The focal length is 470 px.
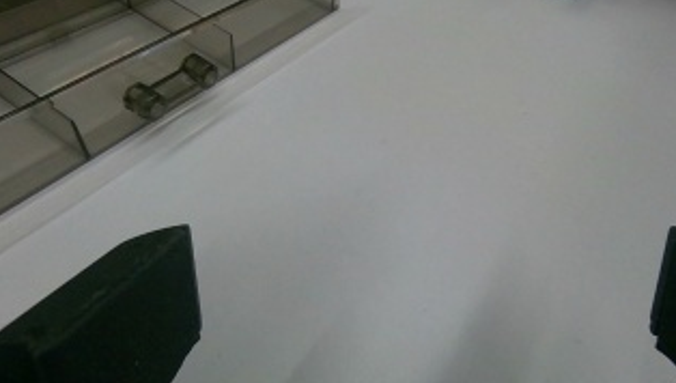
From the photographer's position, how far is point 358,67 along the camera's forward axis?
229 millimetres

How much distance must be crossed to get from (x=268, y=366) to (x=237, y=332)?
0.014 m

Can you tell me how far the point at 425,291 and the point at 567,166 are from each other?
0.312 ft

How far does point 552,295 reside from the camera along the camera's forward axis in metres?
0.154

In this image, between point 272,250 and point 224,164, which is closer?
point 272,250

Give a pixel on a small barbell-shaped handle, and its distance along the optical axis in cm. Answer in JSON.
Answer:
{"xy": [169, 84], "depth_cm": 18.4}

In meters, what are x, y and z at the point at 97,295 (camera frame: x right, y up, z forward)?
(-0.033, -0.015, 0.068)

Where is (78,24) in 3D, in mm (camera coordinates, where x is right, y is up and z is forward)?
(-118, 76, 229)

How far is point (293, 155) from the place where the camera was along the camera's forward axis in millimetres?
187

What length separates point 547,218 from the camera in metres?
0.176

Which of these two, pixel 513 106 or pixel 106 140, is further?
pixel 513 106

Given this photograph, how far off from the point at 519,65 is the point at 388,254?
0.146 metres

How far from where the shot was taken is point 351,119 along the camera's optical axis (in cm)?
20.4

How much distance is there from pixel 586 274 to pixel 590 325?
21 millimetres

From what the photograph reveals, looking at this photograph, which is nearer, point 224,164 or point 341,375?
point 341,375

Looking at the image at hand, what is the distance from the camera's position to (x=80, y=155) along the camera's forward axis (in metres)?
0.174

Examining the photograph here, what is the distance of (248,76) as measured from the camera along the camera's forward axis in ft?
0.712

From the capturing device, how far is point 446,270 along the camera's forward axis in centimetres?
15.8
